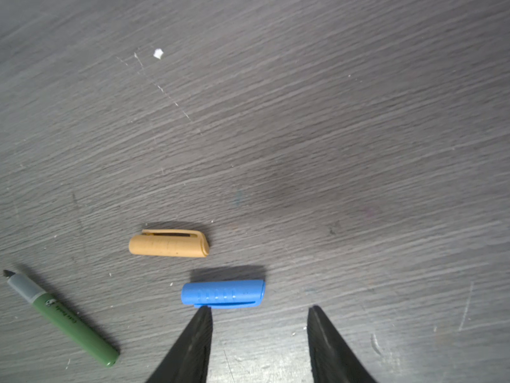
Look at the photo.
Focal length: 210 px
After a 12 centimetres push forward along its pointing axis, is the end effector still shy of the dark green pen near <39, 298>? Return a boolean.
false
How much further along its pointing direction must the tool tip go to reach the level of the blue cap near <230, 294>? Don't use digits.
four centimetres
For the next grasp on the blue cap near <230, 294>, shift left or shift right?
left
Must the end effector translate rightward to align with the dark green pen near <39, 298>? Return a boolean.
false
